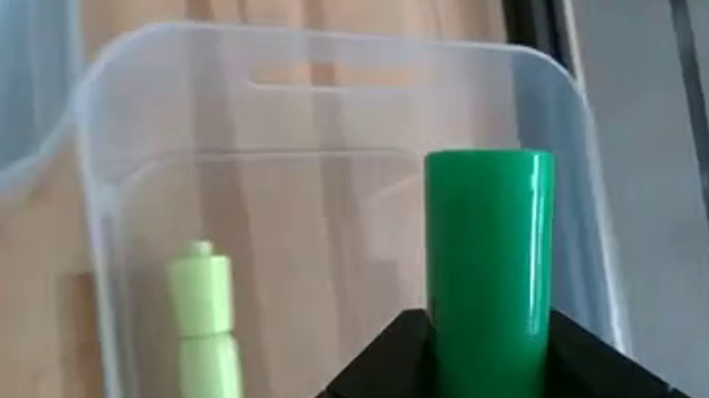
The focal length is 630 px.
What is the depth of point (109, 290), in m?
0.192
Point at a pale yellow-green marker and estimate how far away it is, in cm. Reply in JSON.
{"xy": [204, 348], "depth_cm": 18.6}
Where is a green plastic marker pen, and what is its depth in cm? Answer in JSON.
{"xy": [488, 272], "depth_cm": 8.0}
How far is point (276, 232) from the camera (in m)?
0.220
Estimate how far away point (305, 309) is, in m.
0.221
